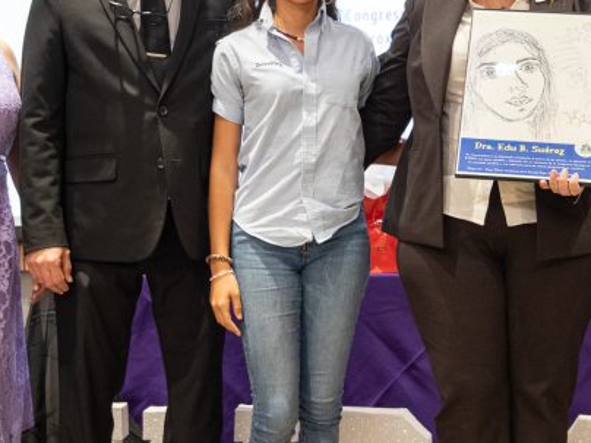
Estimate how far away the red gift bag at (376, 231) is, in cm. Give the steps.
Edges: (377, 197), (384, 274)
True span: about 21.7 cm
Apparent span = sqrt((384 - 377)^2 + (274 - 197)^2) = 77 px
Focal length: about 1100 px
Depth = focal length * true span / apparent span = 1100 * 21.7 / 77 = 310.0 cm
